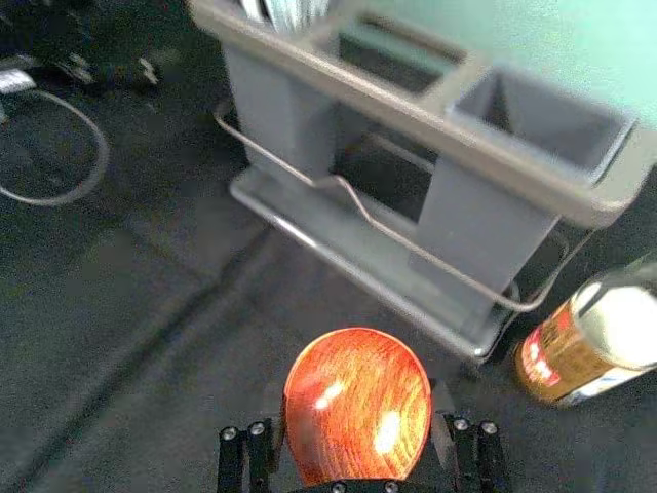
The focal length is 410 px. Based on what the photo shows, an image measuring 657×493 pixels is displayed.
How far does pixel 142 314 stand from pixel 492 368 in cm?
25.5

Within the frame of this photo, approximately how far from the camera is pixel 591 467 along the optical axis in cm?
24.5

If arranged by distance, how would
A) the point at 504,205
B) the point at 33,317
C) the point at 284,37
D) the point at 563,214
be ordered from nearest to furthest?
1. the point at 563,214
2. the point at 504,205
3. the point at 284,37
4. the point at 33,317

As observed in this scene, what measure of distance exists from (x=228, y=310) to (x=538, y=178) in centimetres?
22.6

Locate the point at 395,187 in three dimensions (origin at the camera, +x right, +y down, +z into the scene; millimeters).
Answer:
(62, -54, 367)

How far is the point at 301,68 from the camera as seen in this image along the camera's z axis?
205mm

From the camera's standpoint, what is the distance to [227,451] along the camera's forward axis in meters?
0.122

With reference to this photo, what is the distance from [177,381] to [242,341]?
5.1 centimetres

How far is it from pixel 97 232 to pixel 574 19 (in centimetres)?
56.9

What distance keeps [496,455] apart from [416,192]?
27.1 centimetres

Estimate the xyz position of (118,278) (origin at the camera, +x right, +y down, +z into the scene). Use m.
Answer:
(-0.165, 0.025, 0.318)

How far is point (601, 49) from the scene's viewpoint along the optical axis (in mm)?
479

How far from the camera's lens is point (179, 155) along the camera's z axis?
0.388m

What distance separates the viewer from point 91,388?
274 mm

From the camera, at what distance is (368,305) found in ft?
0.995

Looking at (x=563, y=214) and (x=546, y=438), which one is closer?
(x=563, y=214)

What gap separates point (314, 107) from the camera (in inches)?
10.23

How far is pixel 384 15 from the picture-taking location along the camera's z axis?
0.230 m

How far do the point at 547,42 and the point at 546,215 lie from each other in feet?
1.533

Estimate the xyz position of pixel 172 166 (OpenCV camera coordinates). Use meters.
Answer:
(-0.146, -0.076, 0.380)

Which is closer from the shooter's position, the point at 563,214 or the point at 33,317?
the point at 563,214

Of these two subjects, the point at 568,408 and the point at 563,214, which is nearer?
the point at 563,214

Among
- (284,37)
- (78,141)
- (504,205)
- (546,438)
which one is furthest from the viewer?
(78,141)
